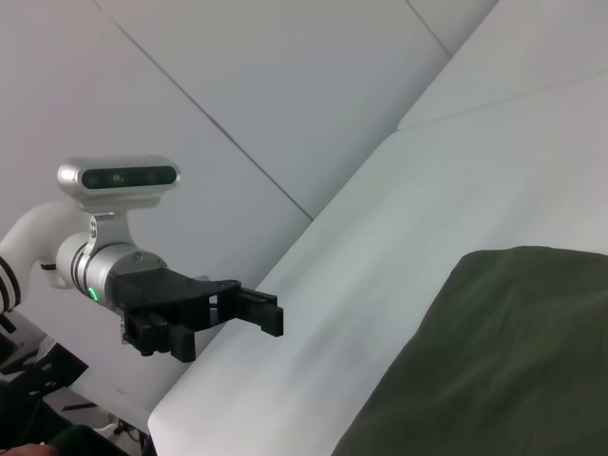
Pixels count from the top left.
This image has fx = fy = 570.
Operator: What's the distance to pixel x=510, y=346 from the camera position? Report lengths in m. Number only.
Robot: 0.385
Operator: Roughly how far is pixel x=273, y=197 from pixel x=265, y=147 in the actual scene? Report lengths in m. Number only.
Robot: 0.083
Operator: Measure the straight-line distance from pixel x=15, y=91 to pixel x=493, y=15. Report lengths in m. Number only.
Robot: 0.777
Operator: How far back from the lens is pixel x=493, y=15? Report lengths in m. Number only.
Robot: 1.006
